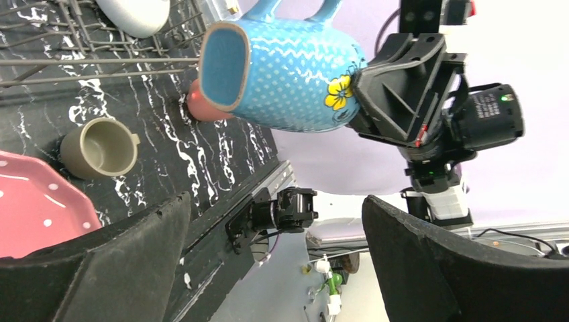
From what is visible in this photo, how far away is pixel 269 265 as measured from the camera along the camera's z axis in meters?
0.683

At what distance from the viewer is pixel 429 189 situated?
0.364m

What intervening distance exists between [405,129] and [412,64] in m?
0.052

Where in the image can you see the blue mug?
(288, 67)

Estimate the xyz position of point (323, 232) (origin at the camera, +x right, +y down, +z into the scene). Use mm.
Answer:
(140, 220, 932)

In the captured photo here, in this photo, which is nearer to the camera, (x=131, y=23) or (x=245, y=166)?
(x=131, y=23)

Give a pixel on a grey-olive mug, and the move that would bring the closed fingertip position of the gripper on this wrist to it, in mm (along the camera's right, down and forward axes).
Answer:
[100,147], offset (-215, -37, 201)

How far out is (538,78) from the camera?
625 millimetres

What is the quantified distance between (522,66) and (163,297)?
2.679 feet

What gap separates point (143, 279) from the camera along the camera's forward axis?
9.8cm

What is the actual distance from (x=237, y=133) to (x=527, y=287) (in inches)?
25.44

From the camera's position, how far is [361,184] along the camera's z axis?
847 mm

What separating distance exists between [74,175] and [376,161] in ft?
2.277

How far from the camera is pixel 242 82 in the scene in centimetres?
16.1

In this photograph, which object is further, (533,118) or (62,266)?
(533,118)

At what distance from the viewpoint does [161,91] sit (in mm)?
477

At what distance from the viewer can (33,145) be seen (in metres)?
0.296

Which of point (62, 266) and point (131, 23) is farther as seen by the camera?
point (131, 23)

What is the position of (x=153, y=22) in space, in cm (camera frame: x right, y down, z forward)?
(-18.8, -21.1, 43.0)
